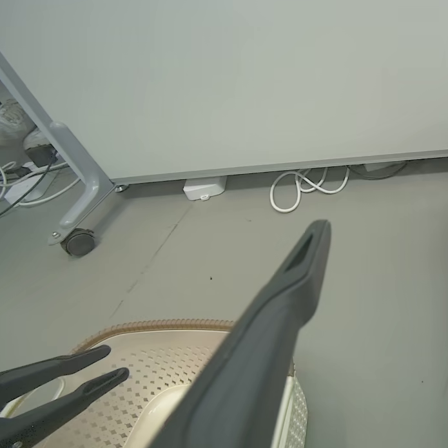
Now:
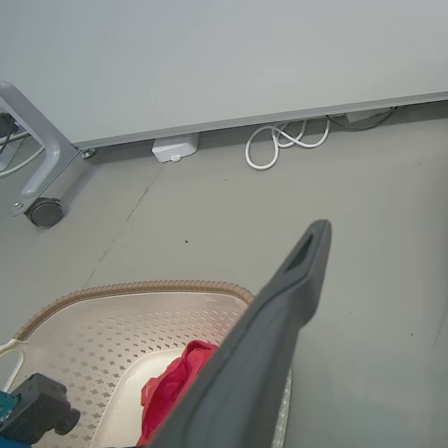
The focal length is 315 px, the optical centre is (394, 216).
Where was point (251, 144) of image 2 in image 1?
[275, 187]
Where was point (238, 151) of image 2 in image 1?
[262, 194]
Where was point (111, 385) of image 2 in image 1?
[134, 416]
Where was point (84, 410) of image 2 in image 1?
[107, 440]
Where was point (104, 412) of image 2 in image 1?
[125, 443]
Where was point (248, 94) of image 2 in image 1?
[278, 144]
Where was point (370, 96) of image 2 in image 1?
[388, 150]
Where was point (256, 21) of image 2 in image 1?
[292, 84]
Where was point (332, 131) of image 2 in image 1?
[351, 179]
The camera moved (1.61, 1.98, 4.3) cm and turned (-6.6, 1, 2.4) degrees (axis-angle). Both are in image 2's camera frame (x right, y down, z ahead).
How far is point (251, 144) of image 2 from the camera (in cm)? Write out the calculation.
Same point in image 1: (275, 187)
Lens distortion: small
Corrected for the turn = (275, 187) rotated by (6.6, -1, -2.4) degrees = (265, 155)
Shift in x = 265 - 251 = 14 px
Pixels from centre = 265 - 394 = -129 px
Depth = (focal length * move right - pixels from centre * move ahead) / shift = (315 * 1.61 - (-129) * 4.3) / 14 = (507.15 - (-554.7)) / 14 = 1061.85 / 14 = 75.8 cm
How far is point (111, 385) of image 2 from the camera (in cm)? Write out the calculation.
Same point in image 1: (134, 416)
Lens distortion: too large to triangulate
Depth: about 39.6 cm
